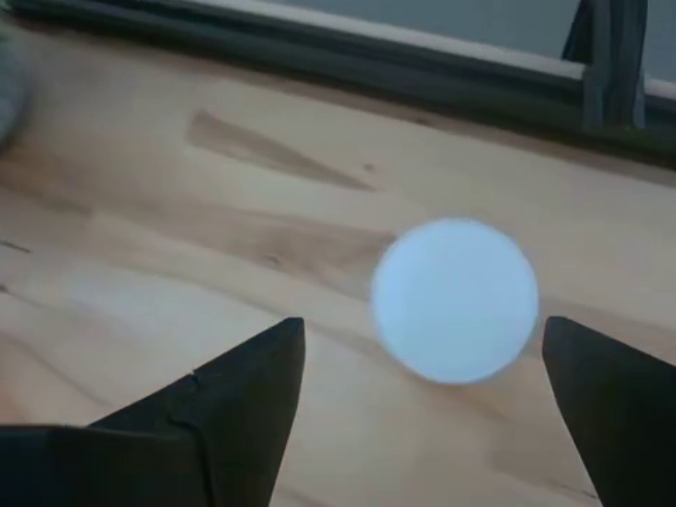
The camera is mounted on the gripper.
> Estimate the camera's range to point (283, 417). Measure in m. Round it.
0.09 metres.
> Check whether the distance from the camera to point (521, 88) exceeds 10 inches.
No.
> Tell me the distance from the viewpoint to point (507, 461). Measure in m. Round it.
0.16 metres.
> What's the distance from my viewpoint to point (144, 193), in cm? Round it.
24 centimetres.
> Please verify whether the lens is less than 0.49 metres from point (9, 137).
Yes.
